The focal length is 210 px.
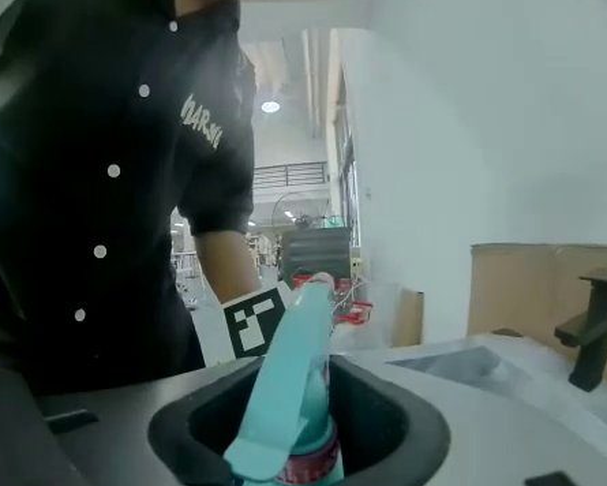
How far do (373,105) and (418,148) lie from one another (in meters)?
0.885

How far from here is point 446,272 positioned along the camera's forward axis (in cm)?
74.0

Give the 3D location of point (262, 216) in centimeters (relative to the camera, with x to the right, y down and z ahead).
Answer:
(-113.0, -74.1, 565.7)

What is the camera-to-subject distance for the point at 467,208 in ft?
1.963

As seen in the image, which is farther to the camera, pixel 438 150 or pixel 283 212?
pixel 283 212

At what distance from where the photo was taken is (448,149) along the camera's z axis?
66.7 centimetres

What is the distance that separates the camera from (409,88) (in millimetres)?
857

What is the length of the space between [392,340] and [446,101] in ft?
4.091

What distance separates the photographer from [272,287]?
182mm

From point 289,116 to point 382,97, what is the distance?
4.937 meters

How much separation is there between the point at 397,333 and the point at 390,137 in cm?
123.8

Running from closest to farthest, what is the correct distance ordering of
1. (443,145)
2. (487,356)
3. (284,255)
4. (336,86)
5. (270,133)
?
(487,356)
(443,145)
(284,255)
(336,86)
(270,133)

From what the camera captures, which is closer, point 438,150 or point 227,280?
point 227,280

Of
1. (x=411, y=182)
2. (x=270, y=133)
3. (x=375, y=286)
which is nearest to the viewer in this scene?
(x=411, y=182)

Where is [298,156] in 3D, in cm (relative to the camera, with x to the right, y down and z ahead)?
(-15.7, -249.9, 576.2)

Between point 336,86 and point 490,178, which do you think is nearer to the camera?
point 490,178

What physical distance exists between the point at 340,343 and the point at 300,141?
5.888m

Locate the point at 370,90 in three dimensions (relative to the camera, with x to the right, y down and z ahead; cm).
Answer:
(55.6, -128.3, 149.4)

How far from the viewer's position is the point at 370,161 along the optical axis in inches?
70.67

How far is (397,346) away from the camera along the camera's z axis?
3.501 ft

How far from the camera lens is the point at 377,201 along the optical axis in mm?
1693

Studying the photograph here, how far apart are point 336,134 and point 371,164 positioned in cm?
442.5

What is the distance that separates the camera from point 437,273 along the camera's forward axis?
2.671ft
